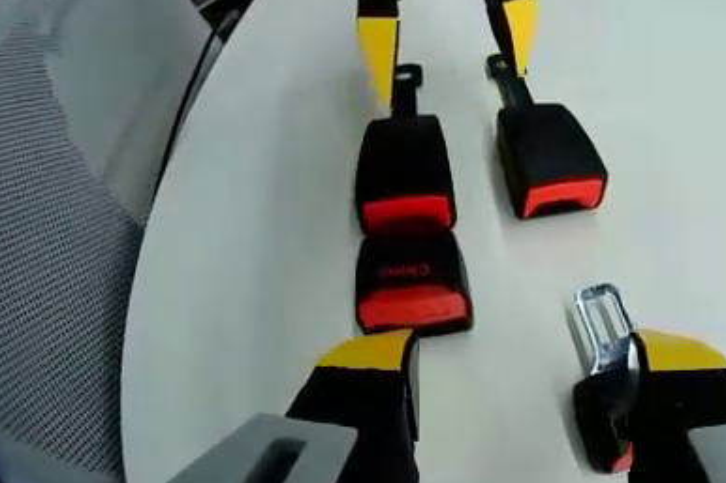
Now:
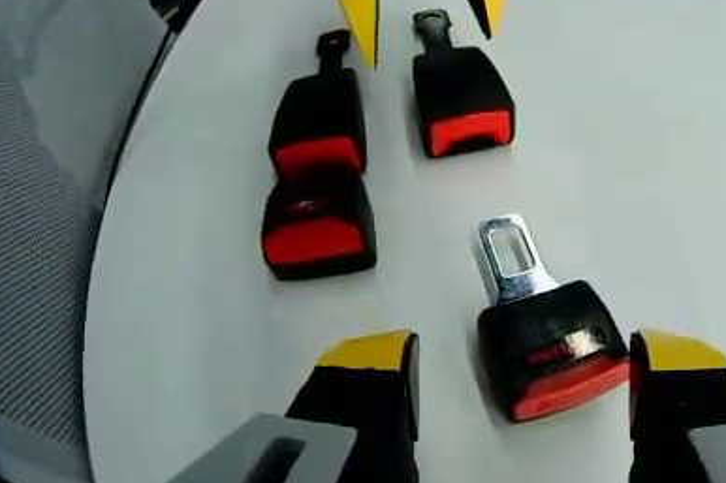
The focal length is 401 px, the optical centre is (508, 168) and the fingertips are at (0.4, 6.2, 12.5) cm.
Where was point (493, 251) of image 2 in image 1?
[586, 319]
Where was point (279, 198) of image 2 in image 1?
[371, 256]
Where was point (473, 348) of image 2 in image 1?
[567, 412]
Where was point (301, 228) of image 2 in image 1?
[403, 293]
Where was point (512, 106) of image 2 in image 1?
[605, 174]
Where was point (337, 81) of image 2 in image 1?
[419, 128]
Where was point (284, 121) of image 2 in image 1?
[369, 169]
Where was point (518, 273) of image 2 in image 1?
[610, 341]
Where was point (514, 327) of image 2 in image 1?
[609, 394]
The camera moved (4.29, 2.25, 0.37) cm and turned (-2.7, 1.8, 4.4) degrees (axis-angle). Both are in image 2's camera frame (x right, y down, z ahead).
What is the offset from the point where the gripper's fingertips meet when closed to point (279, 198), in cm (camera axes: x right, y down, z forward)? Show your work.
Match in image 1: (371, 256)
Lens distortion: too large to triangulate
Estimated depth ~ 16.1 cm
Right of the camera ~ -10.4 cm
Down from the camera ~ 1.4 cm
Offset = (right, down, depth) - fingertips = (-10.4, 1.4, 16.1) - (0.4, 6.2, 12.5) = (-10.8, -4.8, 3.6) cm
Between the fingers? no
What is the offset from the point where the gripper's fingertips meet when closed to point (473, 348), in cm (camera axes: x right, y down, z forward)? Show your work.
Match in image 1: (567, 412)
Lens distortion: too large to triangulate
Estimated depth ~ 15.3 cm
Right of the camera ~ -1.5 cm
Down from the camera ~ 7.4 cm
Offset = (right, down, depth) - fingertips = (-1.5, 7.4, 15.3) - (0.4, 6.2, 12.5) = (-1.9, 1.2, 2.8) cm
Between the fingers? no
